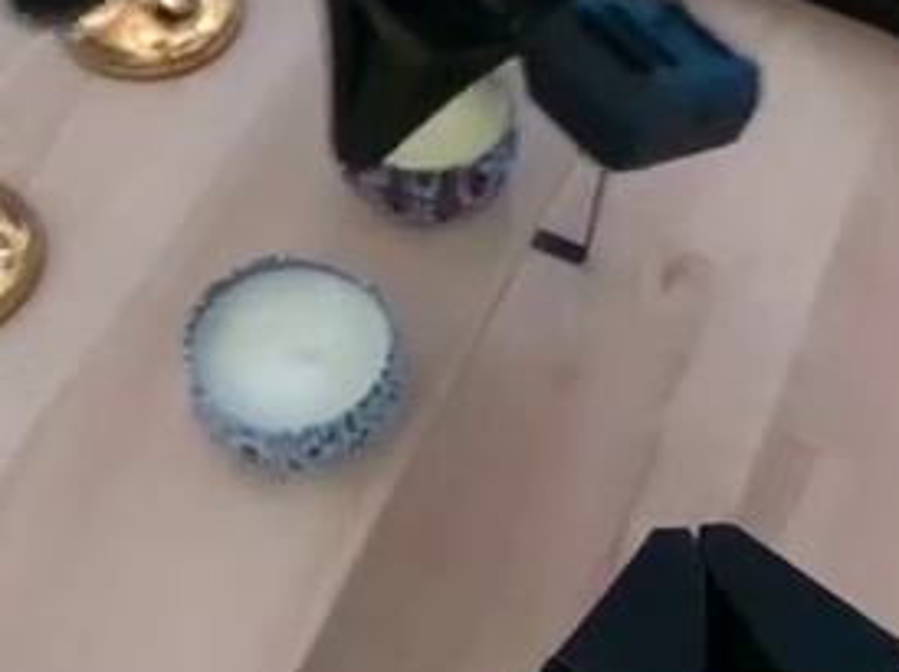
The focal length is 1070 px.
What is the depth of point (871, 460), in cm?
51.8
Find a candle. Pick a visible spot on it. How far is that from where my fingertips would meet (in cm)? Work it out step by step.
Where the fingertips would meet: pixel (684, 562), depth ≈ 11.0 cm
Candle: pixel (290, 336), depth ≈ 30.6 cm
Forward = object depth - fingertip depth = 30.6 - 11.0 = 19.6 cm
Right of the fingertips ≈ -9.5 cm
Down from the fingertips ≈ -3.1 cm
Distance = √(forward² + right² + down²) = √(19.6² + (-9.5)² + (-3.1)²) = 22.0 cm
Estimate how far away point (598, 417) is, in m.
0.509
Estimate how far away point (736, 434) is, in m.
0.515
